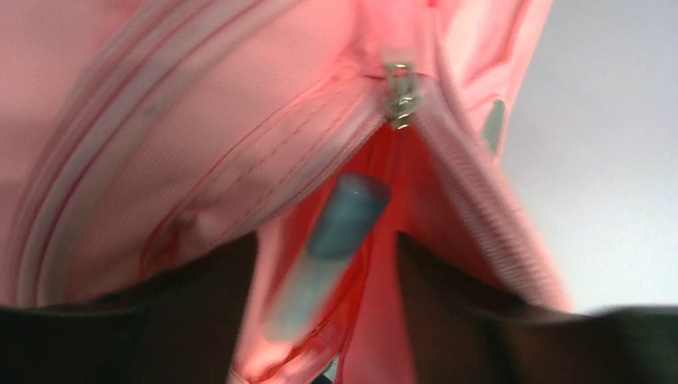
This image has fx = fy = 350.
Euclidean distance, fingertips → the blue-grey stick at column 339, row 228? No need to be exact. 1 inch.
